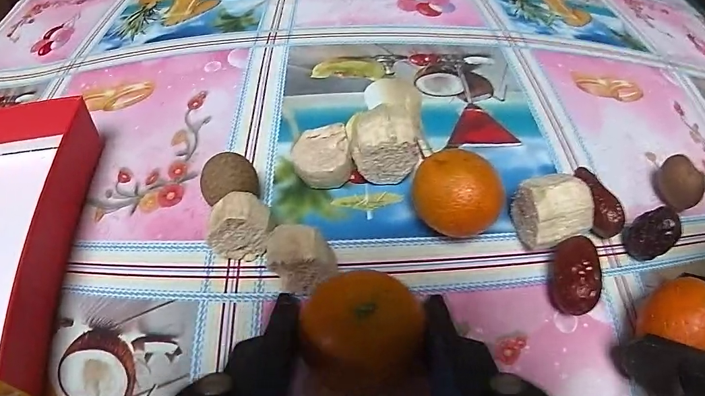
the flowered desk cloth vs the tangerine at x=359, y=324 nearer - The tangerine.
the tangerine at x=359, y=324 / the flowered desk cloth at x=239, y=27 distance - 8 in.
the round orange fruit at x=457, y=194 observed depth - 5 in.
